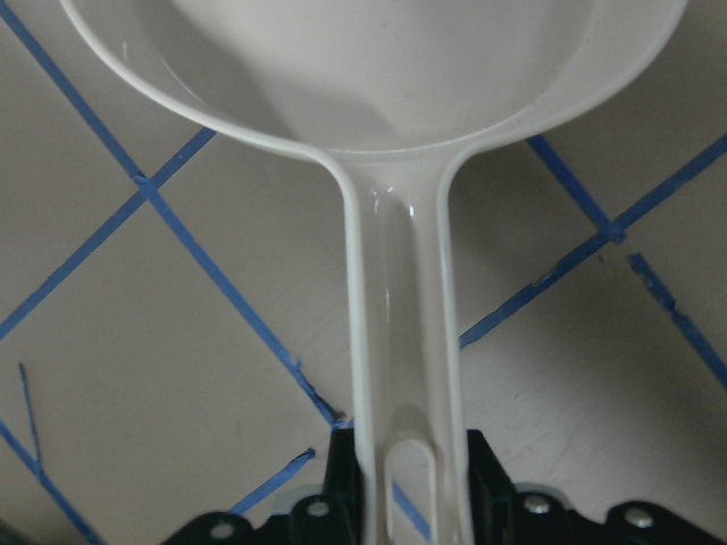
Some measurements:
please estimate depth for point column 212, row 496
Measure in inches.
16.8

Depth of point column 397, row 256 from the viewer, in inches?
6.3

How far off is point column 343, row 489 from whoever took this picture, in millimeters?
123

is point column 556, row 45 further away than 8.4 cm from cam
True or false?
True

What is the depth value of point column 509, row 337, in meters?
0.380

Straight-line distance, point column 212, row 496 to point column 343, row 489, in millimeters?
352

